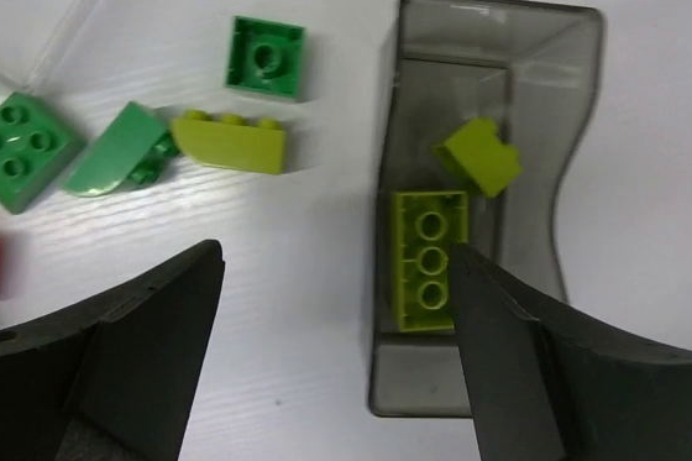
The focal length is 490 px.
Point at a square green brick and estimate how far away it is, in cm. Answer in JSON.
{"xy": [265, 53], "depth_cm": 22.0}
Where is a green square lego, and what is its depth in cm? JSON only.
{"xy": [17, 151], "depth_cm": 20.9}
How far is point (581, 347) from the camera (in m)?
0.069
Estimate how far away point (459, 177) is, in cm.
23.5
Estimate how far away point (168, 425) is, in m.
0.109
